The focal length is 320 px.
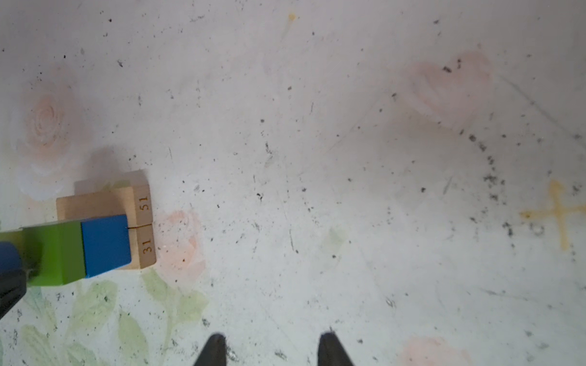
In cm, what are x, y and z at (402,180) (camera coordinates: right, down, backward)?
(5.3, -0.1, -16.2)

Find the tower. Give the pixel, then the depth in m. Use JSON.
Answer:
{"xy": [105, 243], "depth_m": 0.187}

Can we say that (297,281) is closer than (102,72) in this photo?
Yes

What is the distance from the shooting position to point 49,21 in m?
0.24

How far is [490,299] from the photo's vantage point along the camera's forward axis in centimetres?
15.4

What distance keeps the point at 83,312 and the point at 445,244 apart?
0.25 m

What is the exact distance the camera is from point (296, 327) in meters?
0.18

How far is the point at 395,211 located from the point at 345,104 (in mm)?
56

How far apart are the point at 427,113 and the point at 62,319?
0.29 m

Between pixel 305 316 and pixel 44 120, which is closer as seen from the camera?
pixel 305 316

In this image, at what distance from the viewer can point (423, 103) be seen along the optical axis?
0.16 metres

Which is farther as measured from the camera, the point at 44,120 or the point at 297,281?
the point at 44,120

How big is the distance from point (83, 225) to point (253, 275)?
0.10m

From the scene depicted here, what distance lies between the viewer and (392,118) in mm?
162

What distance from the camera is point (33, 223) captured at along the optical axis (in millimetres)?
255

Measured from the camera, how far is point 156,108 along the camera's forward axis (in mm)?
208

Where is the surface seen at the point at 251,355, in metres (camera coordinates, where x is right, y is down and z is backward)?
(-0.025, 0.095, -0.195)

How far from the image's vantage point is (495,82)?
0.15m
